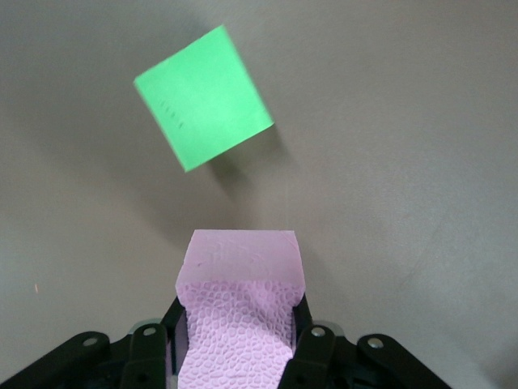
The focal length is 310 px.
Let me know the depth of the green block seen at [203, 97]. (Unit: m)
0.179 metres.
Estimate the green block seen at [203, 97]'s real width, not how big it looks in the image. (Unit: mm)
60 millimetres.
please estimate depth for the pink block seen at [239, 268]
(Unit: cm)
14.3 centimetres.
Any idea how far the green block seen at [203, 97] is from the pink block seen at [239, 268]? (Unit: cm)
9.9 centimetres.
